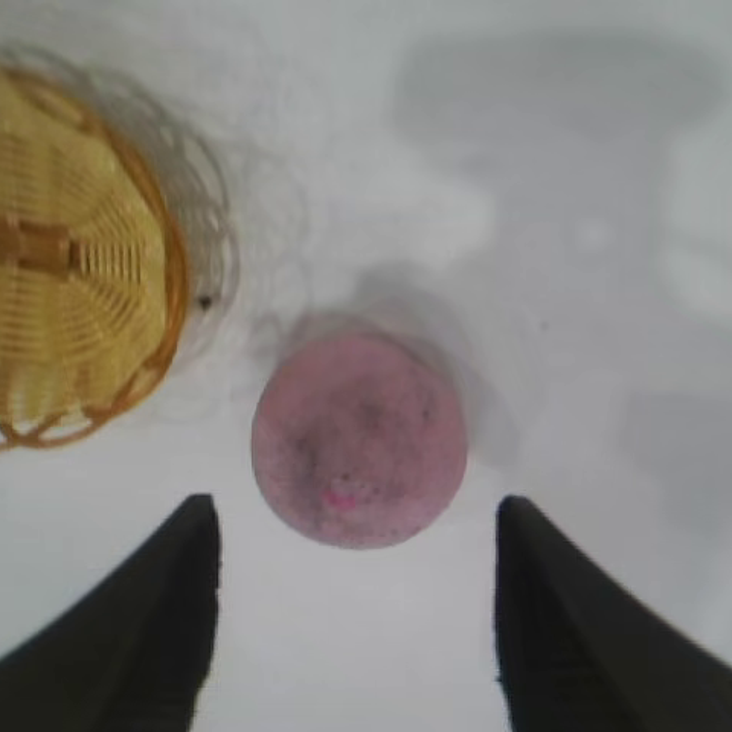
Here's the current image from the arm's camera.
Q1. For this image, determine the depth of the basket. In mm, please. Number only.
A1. 251

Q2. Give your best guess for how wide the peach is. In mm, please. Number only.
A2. 61

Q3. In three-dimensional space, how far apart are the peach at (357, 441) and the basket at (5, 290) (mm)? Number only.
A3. 129

